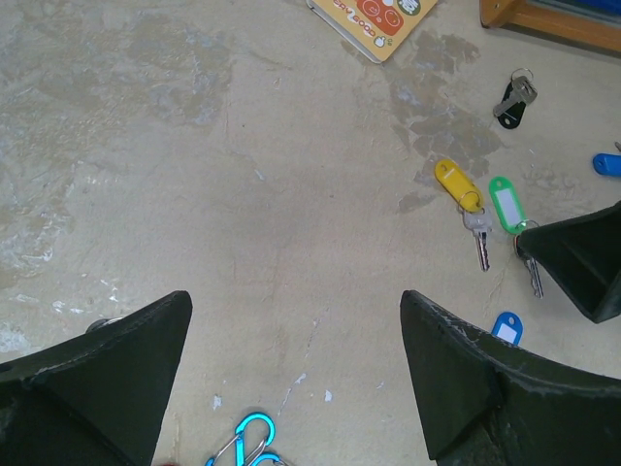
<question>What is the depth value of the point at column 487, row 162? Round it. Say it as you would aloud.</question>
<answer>Thirty-one centimetres</answer>
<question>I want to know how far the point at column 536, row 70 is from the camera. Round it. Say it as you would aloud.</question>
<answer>Thirty-four centimetres</answer>
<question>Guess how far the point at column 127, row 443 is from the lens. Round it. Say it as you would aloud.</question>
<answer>Ten centimetres</answer>
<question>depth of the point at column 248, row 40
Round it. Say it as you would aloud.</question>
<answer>Twenty-eight centimetres</answer>
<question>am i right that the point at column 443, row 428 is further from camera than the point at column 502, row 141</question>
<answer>No</answer>
